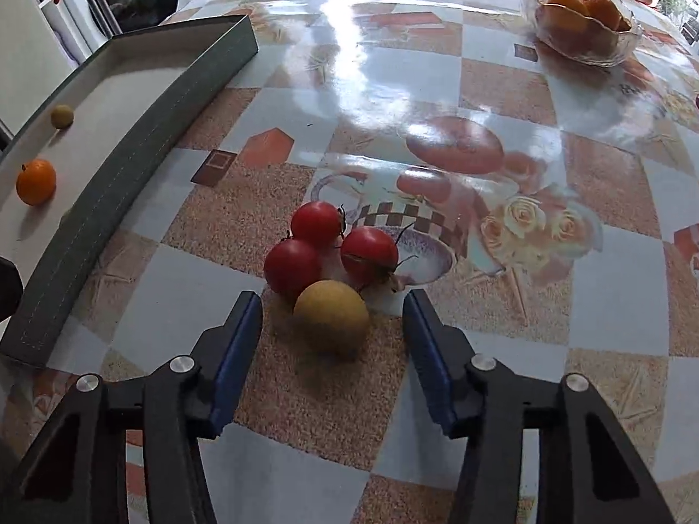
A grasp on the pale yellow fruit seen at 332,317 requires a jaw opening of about 2.7cm.
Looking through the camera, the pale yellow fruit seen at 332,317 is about 10.8cm away.
